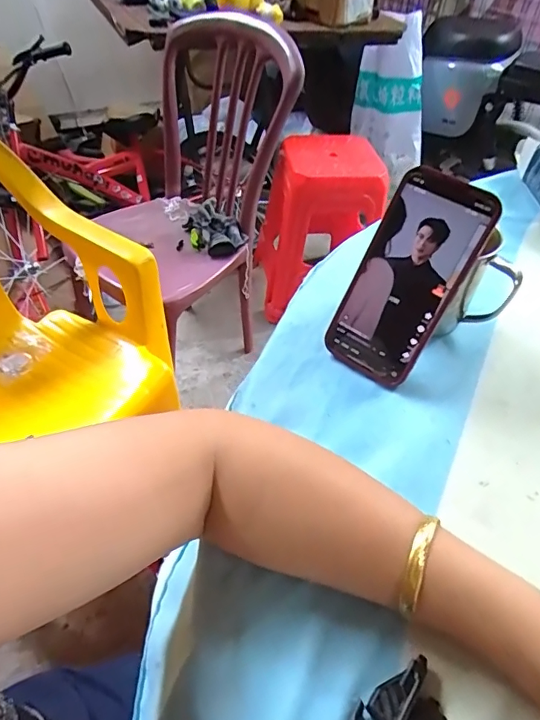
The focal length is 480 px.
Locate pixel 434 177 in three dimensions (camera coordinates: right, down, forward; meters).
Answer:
(0.122, -0.135, 0.358)

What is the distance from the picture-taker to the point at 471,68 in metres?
1.967

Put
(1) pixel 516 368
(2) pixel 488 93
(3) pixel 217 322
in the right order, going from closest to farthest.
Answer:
(1) pixel 516 368 < (3) pixel 217 322 < (2) pixel 488 93

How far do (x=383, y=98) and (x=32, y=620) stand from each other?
211.6cm

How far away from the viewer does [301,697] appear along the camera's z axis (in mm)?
250

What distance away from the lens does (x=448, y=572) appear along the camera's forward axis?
250mm

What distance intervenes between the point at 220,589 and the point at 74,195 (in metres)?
2.344

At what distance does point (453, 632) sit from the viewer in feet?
0.809

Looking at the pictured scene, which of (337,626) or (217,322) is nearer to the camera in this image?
(337,626)

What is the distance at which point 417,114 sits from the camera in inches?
76.50

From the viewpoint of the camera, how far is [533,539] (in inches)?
12.39

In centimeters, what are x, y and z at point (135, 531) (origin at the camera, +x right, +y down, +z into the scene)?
(-6.6, 8.4, 23.5)

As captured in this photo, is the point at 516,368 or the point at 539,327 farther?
the point at 539,327

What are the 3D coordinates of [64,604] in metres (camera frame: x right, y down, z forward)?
(-0.092, 0.110, 0.216)

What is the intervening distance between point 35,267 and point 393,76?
4.793ft

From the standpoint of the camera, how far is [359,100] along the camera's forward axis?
1.972 meters

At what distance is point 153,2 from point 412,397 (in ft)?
5.201

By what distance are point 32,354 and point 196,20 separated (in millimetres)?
847

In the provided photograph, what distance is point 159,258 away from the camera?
4.113ft

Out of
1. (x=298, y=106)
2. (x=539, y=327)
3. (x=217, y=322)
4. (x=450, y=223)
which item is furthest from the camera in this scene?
(x=298, y=106)

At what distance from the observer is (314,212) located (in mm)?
1570

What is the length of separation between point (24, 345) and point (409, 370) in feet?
2.975

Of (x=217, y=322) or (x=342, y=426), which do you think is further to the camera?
(x=217, y=322)
